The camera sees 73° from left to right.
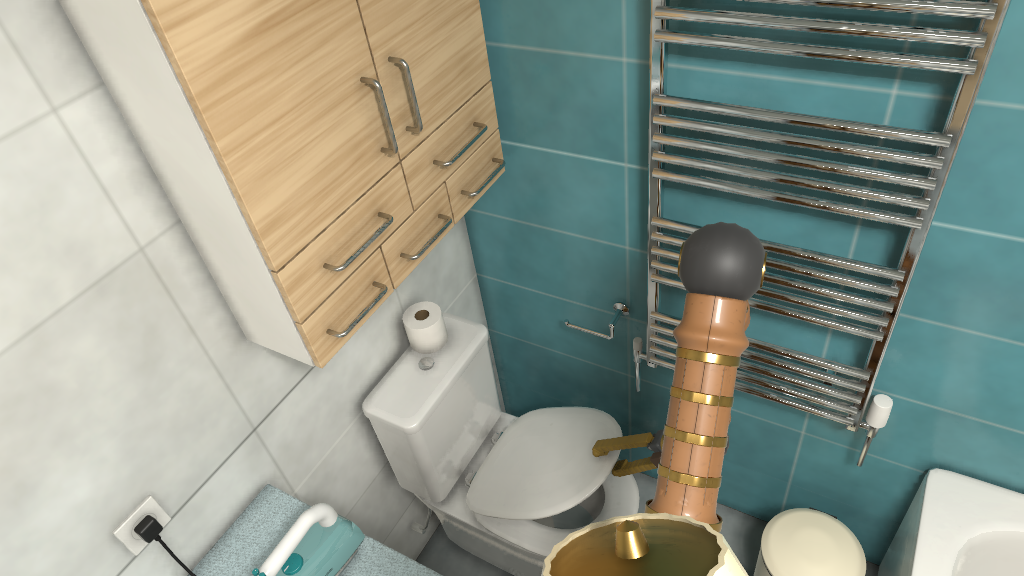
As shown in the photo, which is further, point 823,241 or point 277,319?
point 823,241

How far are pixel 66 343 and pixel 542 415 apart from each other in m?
1.235

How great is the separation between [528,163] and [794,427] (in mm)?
1007

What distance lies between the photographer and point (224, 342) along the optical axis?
134.2 cm

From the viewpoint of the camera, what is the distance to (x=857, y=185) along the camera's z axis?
125.4 cm

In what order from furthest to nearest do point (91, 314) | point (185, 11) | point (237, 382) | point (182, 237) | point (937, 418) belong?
point (937, 418) > point (237, 382) > point (182, 237) > point (91, 314) > point (185, 11)

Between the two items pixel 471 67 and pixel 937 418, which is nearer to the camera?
pixel 471 67

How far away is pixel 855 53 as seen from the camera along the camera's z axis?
1.100 metres

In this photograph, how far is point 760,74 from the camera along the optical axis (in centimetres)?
130.0

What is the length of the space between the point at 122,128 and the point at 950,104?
4.393 ft

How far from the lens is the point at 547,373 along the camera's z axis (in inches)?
90.69

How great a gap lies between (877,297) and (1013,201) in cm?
33.1

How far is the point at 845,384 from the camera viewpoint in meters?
1.554

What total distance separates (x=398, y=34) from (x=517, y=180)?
0.614 meters

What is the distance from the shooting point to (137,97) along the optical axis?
0.997 m

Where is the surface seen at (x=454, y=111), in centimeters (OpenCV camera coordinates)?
(-12.1, -37.1, 146.3)

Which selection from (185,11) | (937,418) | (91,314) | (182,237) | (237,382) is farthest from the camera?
(937,418)

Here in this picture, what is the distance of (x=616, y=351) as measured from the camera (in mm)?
2047

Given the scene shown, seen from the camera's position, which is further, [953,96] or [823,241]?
[823,241]

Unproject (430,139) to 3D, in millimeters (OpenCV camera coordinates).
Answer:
(-166, -302, 1414)

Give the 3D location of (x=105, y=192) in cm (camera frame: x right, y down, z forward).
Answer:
(-62.1, -14.6, 106.3)

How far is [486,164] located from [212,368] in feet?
2.435

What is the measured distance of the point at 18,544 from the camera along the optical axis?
42.74 inches
